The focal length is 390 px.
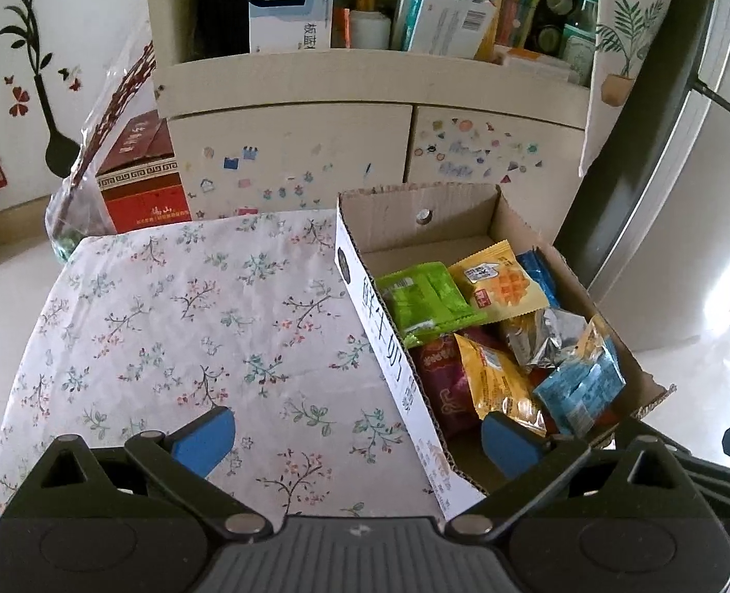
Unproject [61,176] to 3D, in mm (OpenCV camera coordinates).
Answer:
(-801, -339, 751)

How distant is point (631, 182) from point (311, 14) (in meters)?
0.472

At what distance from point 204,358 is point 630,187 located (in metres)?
0.586

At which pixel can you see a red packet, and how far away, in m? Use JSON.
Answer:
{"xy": [441, 377], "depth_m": 0.258}

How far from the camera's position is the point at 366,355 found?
12.73 inches

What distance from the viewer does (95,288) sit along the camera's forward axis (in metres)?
0.360

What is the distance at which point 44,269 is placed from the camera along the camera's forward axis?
74.8cm

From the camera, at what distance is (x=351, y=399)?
294 mm

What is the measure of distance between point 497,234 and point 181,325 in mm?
347

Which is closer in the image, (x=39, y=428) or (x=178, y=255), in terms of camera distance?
(x=39, y=428)

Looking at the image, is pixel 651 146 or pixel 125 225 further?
pixel 125 225

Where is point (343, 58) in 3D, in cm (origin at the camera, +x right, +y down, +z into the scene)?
(-2.0, -23.1, 32.0)

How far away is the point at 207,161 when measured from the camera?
378mm

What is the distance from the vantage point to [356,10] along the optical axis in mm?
317

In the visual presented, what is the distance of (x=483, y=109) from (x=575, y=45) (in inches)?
6.62

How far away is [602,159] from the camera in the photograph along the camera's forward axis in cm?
49.5

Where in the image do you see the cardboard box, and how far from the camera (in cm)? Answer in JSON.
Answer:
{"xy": [397, 377], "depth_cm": 27.0}

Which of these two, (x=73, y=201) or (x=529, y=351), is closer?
(x=529, y=351)

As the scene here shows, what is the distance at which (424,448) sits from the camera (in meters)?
0.246
